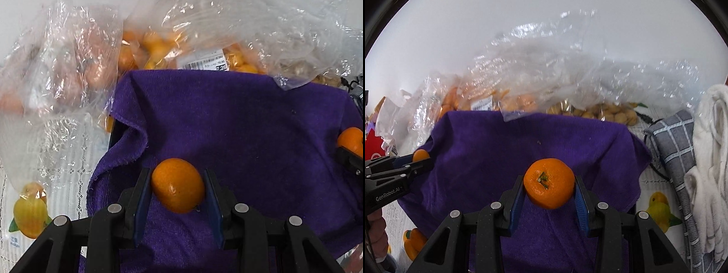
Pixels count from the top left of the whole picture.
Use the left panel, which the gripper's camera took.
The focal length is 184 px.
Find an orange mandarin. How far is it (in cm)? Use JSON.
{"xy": [177, 184], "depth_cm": 9.9}
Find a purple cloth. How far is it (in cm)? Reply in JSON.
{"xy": [239, 128], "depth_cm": 18.7}
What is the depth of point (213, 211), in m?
0.082
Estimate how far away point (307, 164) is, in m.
0.166
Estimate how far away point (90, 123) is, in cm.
16.5
